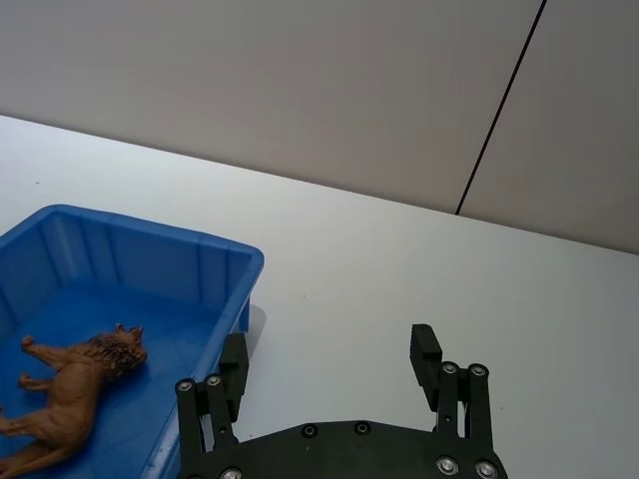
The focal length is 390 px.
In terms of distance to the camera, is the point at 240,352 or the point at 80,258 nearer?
the point at 240,352

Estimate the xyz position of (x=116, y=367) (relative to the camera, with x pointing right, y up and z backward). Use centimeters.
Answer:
(-13.3, -8.4, -25.7)

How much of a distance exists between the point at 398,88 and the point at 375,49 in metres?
0.052

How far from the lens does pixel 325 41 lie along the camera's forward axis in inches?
17.67

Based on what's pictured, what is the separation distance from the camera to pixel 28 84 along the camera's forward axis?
53.7 centimetres

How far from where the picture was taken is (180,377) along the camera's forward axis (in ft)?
0.936

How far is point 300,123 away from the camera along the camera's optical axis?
50.9 cm

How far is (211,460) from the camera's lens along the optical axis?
0.104 m

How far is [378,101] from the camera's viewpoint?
47.7 cm

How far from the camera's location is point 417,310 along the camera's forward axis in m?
0.383

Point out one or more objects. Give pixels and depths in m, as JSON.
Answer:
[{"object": "brown doll", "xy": [81, 383], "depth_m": 0.243}, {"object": "box", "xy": [151, 225], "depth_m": 0.307}]

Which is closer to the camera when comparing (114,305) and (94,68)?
(114,305)

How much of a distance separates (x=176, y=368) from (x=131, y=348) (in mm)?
37

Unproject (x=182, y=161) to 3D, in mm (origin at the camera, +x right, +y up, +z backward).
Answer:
(-184, 108, -535)

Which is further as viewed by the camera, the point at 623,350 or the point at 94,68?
the point at 94,68

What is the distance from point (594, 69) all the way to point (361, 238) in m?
0.309

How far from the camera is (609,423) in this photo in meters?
0.314

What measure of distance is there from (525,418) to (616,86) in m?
0.369
